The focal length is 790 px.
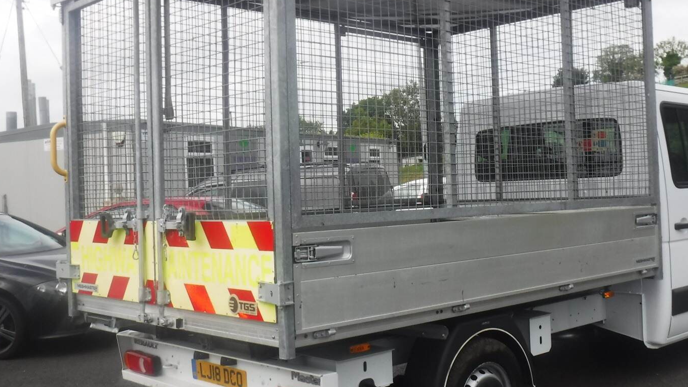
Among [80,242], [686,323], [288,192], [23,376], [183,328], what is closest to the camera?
[288,192]

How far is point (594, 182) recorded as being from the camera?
5120mm

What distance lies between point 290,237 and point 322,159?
0.46m

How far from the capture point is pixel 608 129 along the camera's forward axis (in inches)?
204

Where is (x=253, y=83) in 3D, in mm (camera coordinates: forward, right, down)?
(3590, -409, -498)

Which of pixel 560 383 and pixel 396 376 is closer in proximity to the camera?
pixel 396 376

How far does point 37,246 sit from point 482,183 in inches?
218

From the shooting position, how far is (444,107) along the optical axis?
414cm

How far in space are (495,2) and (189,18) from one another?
192 centimetres

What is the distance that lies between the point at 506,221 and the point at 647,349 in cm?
354

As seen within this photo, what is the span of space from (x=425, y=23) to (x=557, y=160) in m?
1.28

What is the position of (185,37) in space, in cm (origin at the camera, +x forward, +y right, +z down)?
(413, -82, -81)

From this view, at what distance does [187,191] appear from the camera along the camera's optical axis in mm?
4081

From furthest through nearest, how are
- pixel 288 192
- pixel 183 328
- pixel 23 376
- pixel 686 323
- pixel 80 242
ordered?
pixel 23 376 → pixel 686 323 → pixel 80 242 → pixel 183 328 → pixel 288 192

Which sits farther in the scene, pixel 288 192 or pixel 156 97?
pixel 156 97

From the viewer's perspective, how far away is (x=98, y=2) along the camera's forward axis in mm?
4643

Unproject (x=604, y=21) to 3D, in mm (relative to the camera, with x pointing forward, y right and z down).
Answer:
(5147, 1737, -1149)

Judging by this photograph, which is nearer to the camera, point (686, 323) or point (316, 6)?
point (316, 6)

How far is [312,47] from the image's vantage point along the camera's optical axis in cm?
362

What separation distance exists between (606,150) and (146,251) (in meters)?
2.98

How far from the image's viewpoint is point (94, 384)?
647cm

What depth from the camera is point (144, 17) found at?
4206 mm

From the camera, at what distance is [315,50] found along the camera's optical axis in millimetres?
3636
